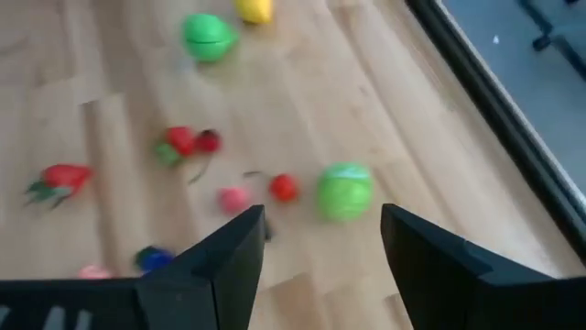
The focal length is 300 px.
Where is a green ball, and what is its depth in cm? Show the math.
Pixel: (344, 186)
Opposite edges: (345, 162), (345, 221)
Size in the image = 221 - 162 = 59 px
Actual size ~ 5.0 cm
Distance = focal length * actual size / size in the image = 300 * 5.0 / 59 = 25.4 cm
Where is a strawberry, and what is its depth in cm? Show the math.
Pixel: (64, 177)
Opposite edges: (29, 201), (85, 166)
Size in the image = sqrt((85 - 29)**2 + (201 - 166)**2) = 66 px
Actual size ~ 6.2 cm
Distance = focal length * actual size / size in the image = 300 * 6.2 / 66 = 28.2 cm
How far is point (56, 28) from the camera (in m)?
0.355
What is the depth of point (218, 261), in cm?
6.5
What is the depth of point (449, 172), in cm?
29.5
